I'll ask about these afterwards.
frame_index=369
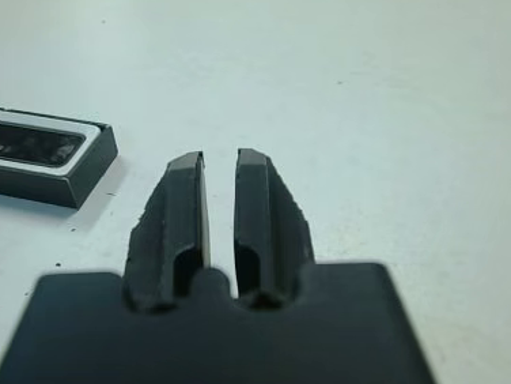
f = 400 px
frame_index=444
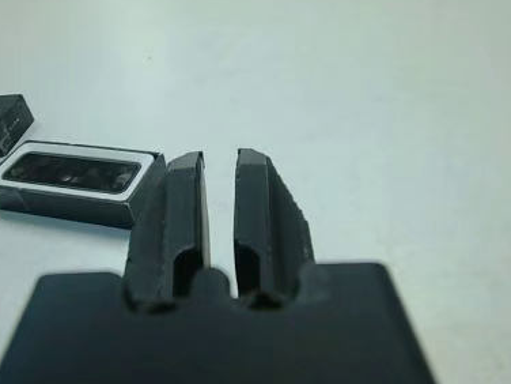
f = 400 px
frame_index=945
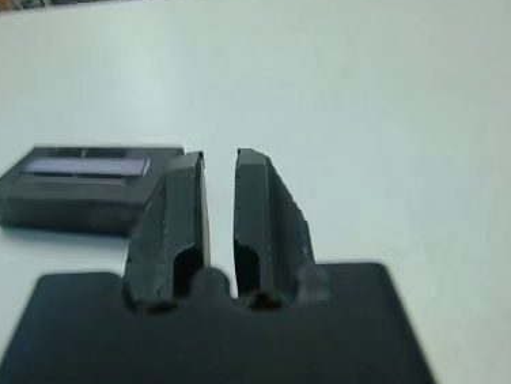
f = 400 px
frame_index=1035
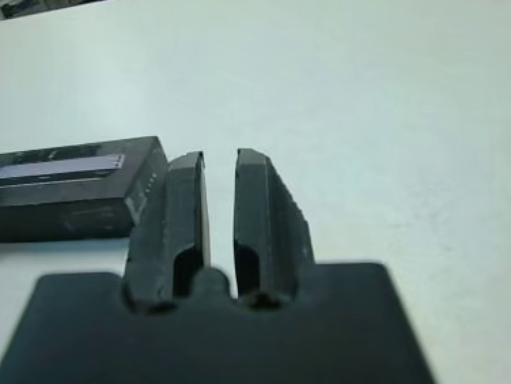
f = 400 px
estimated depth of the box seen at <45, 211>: 0.195 m
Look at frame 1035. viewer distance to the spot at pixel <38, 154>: 0.233 m
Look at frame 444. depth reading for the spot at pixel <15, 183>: 0.231 m
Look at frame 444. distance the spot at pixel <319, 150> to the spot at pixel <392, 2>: 0.296 m
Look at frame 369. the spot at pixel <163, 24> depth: 0.370 m
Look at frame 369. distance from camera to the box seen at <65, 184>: 0.193 m
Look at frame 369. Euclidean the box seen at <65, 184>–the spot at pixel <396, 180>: 0.176 m
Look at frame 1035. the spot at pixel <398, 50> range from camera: 0.304 m
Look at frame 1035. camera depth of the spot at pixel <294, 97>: 0.279 m
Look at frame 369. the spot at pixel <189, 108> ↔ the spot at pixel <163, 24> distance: 0.145 m
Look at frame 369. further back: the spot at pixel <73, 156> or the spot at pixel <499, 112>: the spot at pixel <499, 112>
